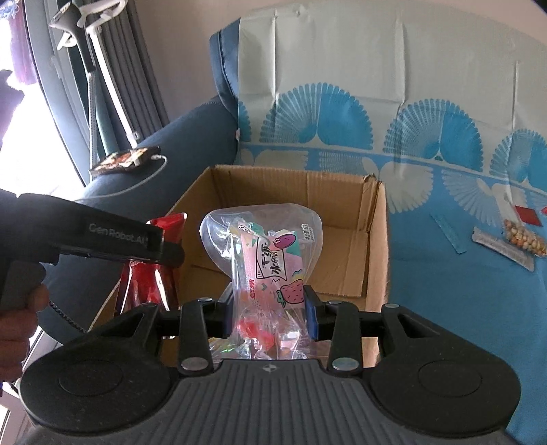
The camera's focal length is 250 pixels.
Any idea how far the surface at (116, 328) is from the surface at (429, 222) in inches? Around 20 inches.
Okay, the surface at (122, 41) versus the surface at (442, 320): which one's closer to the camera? The surface at (442, 320).
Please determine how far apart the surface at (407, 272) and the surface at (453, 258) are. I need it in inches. Around 4 inches.
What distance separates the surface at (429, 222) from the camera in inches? Around 17 inches.
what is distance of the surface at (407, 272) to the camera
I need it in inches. Around 14 inches.
